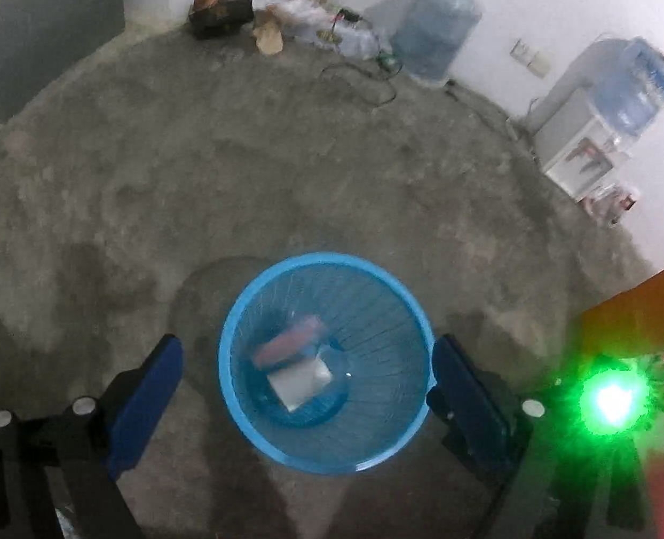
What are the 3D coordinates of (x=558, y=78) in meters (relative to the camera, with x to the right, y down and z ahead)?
(0.893, -0.705, 0.880)

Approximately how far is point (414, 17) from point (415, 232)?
776 mm

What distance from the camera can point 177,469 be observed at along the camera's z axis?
0.38 meters

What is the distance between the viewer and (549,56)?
2.711ft

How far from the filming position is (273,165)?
63.7 cm

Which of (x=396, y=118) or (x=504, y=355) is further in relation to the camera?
(x=396, y=118)

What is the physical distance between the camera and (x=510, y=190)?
87.7cm

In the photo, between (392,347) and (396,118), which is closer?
(392,347)

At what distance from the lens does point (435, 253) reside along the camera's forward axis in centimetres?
67.5

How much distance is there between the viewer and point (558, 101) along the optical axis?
95.6cm

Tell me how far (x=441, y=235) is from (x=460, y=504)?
1.869 feet

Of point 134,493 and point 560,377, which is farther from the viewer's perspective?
point 560,377

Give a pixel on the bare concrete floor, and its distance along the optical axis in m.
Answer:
(251, 170), 0.617 m

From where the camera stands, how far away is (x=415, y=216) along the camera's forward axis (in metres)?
0.70

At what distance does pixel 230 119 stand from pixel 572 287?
106.0 centimetres

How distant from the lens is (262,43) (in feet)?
2.60

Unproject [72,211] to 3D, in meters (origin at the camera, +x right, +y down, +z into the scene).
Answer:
(-0.479, -0.103, 0.465)

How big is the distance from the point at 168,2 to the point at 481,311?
1228mm

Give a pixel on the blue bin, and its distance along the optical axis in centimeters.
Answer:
(324, 461), 28.9 centimeters
